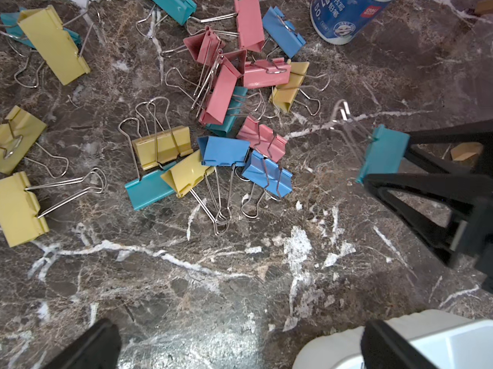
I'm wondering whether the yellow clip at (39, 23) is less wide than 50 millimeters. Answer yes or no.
yes
